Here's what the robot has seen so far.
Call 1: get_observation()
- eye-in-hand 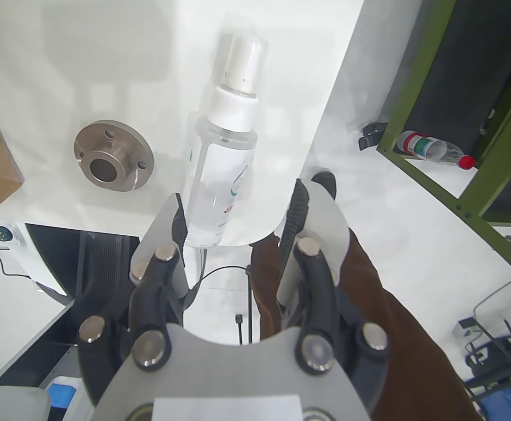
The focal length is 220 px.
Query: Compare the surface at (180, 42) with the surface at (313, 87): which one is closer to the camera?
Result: the surface at (180, 42)
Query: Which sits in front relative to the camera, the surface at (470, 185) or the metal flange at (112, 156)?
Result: the metal flange at (112, 156)
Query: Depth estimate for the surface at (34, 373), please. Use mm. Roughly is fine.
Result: 475 mm
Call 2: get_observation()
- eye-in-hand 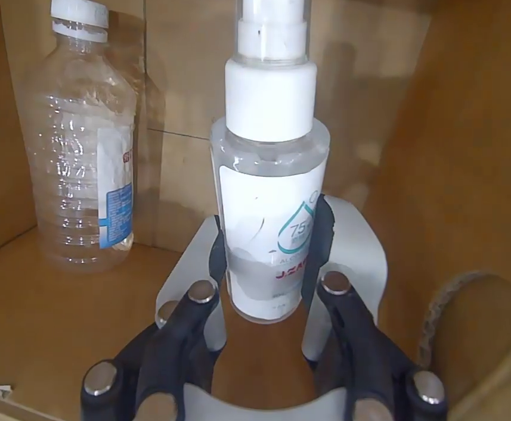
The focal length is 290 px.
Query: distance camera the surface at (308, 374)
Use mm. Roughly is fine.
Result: 172 mm
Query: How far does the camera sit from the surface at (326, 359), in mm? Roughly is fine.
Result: 77 mm
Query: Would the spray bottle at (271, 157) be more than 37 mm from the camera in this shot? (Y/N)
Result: Y
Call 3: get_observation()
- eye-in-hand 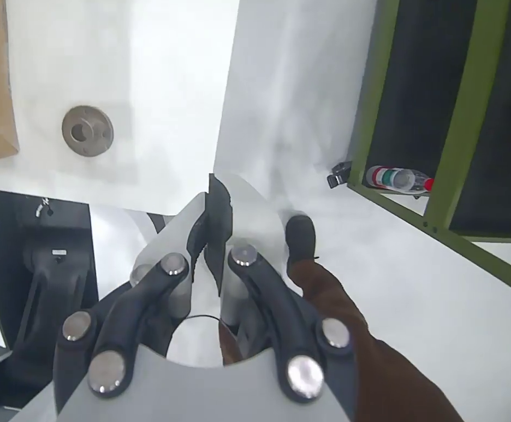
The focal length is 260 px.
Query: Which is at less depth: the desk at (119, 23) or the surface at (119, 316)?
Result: the surface at (119, 316)
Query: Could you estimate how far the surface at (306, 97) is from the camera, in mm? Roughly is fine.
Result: 871 mm
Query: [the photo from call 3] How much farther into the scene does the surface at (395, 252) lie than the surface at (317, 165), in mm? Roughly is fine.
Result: 177 mm
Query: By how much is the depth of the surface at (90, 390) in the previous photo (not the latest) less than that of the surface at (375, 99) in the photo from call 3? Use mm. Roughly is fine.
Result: 717 mm
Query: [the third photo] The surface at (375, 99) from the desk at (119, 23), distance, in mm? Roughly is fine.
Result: 741 mm
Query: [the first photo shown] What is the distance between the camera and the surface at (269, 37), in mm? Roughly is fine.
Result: 122 mm
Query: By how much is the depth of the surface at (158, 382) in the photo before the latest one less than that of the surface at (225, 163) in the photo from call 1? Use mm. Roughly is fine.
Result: 65 mm
